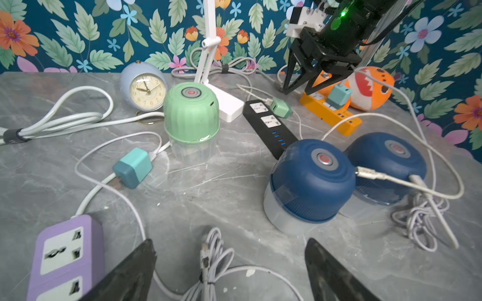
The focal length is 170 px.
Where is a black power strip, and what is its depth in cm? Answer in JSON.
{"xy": [277, 137], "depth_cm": 33.4}
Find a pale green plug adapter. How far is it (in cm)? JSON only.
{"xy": [280, 108], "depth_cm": 40.2}
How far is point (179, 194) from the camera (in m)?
0.262
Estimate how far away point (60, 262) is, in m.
0.166
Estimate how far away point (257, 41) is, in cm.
54.3
